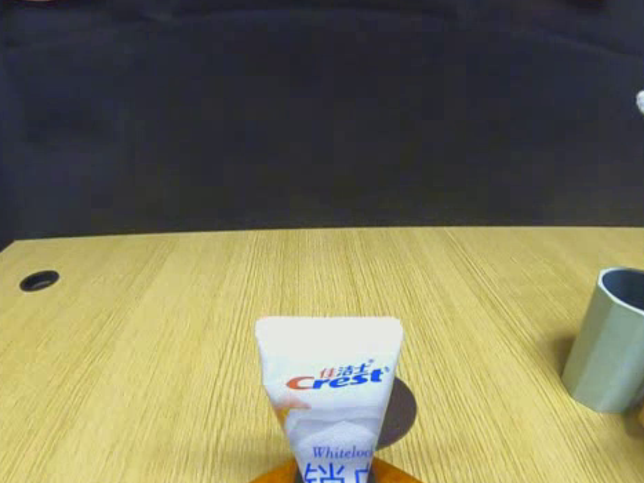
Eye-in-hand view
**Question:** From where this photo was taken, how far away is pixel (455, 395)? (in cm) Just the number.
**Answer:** 31.1

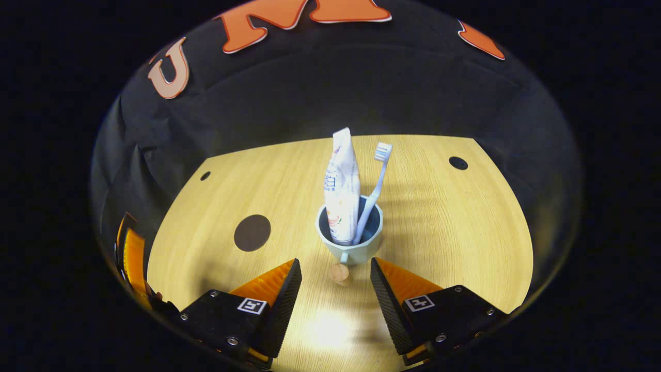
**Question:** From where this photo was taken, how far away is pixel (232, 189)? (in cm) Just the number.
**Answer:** 42.1

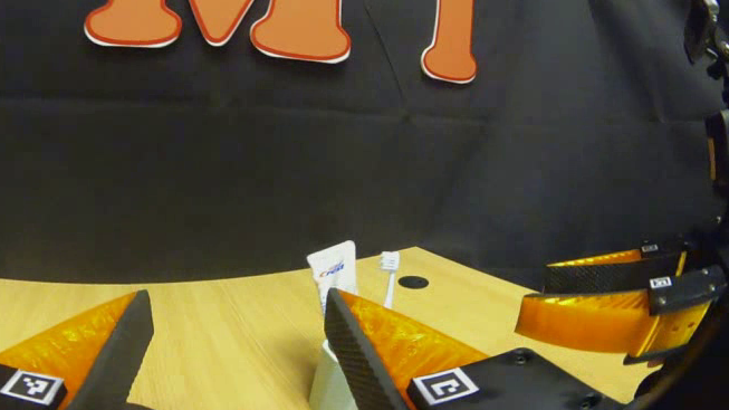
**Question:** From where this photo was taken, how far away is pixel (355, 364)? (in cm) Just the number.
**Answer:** 11.1

